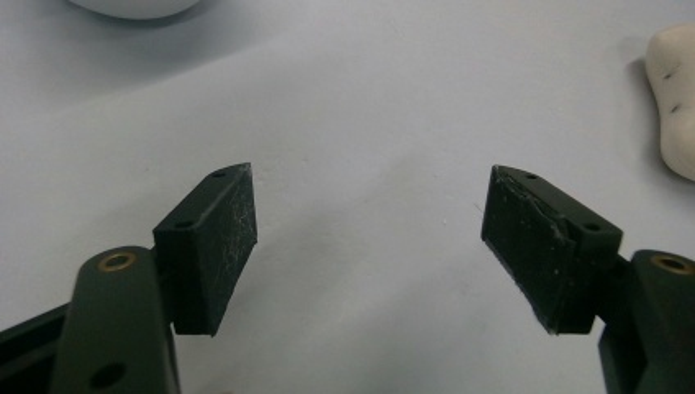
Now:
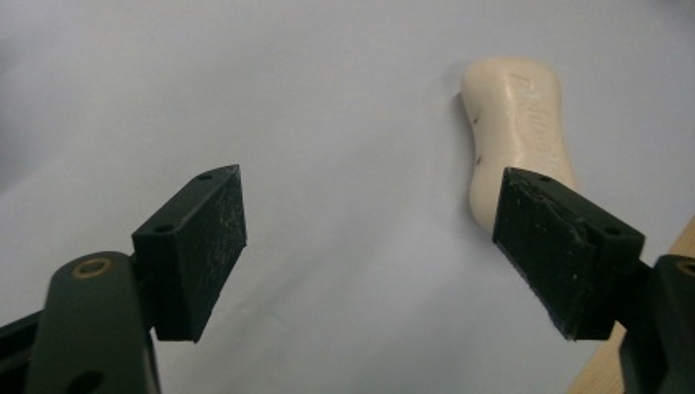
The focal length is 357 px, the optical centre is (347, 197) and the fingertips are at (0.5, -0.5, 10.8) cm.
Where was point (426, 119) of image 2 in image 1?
[606, 75]
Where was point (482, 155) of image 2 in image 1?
[681, 103]
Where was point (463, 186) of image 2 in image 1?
[647, 134]
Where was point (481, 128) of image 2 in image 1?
[677, 81]
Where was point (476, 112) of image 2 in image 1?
[671, 67]
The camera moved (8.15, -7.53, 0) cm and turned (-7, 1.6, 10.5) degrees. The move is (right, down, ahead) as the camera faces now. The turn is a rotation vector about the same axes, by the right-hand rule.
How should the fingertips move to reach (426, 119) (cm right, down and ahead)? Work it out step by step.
Same point in image 1: (606, 75)
Lens distortion: small
Without the rotation = (606, 75) rotated by (7, -1.6, -10.5) degrees = (574, -20)
Disparity in x = 574 - 426 = 148 px
Pixels from centre = 574 - 347 = 227 px
Depth = (focal length * move right - pixels from centre * move ahead) / disparity = (357 * 8.15 - 227 * 0) / 148 = (2909.55 - 0) / 148 = 2909.55 / 148 = 19.7 cm
Right of the camera = (x - centre x) * depth / focal length = (426 - 347) * 19.7 / 357 = 4.4 cm
Down from the camera = (y - centre y) * depth / focal length = (119 - 197) * 19.7 / 357 = -4.3 cm
Offset = (right, down, depth) - fingertips = (4.4, -4.3, 19.7) - (0.5, -0.5, 10.8) = (3.9, -3.8, 8.9) cm
Is that point where the fingertips would close? no
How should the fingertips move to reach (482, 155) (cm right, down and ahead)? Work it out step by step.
Same point in image 1: (681, 103)
Lens distortion: small
Without the rotation = (681, 103) rotated by (7, -1.6, -10.5) degrees = (652, -3)
Disparity in x = 652 - 482 = 170 px
Pixels from centre = 652 - 347 = 305 px
Depth = (focal length * move right - pixels from centre * move ahead) / disparity = (357 * 8.15 - 305 * 0) / 170 = (2909.55 - 0) / 170 = 2909.55 / 170 = 17.1 cm
Right of the camera = (x - centre x) * depth / focal length = (482 - 347) * 17.1 / 357 = 6.5 cm
Down from the camera = (y - centre y) * depth / focal length = (155 - 197) * 17.1 / 357 = -2.0 cm
Offset = (right, down, depth) - fingertips = (6.5, -2.0, 17.1) - (0.5, -0.5, 10.8) = (6.0, -1.5, 6.3) cm
Is that point where the fingertips would close? no
